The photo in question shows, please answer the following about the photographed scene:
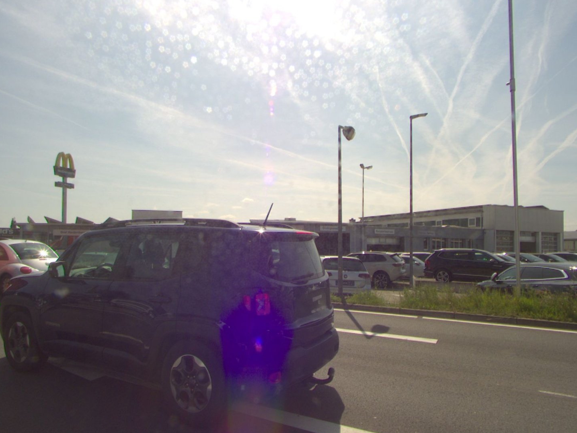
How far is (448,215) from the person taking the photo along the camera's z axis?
178 feet

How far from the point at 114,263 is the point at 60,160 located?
5555 cm

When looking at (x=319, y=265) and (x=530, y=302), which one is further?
(x=530, y=302)

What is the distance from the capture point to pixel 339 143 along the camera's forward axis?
9647mm

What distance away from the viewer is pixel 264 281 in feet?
9.96

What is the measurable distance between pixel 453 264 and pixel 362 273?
9773 mm

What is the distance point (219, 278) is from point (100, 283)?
54.0 inches

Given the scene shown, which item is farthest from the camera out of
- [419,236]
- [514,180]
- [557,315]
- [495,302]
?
[419,236]

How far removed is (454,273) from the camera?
19204 millimetres

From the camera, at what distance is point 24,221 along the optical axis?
34.1 m

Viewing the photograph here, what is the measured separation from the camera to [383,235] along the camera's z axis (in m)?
41.7

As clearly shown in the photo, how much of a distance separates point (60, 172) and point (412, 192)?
47759 millimetres

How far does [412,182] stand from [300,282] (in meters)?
17.8

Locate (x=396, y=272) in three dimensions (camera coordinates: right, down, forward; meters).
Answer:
(5.31, 2.68, 19.90)

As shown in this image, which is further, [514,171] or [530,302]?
[514,171]

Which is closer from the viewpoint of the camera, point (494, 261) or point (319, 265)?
point (319, 265)

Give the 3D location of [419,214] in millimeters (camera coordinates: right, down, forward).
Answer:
(19541, -255, 60759)

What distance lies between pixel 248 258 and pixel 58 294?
223 cm

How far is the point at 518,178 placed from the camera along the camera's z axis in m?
9.00

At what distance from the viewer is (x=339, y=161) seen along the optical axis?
9647 millimetres

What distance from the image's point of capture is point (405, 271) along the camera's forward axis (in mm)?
20357

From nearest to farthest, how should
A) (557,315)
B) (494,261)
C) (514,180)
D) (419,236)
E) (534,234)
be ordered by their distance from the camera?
(557,315)
(514,180)
(494,261)
(419,236)
(534,234)

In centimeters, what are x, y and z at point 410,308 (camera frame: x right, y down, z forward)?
(247, 182, 820)
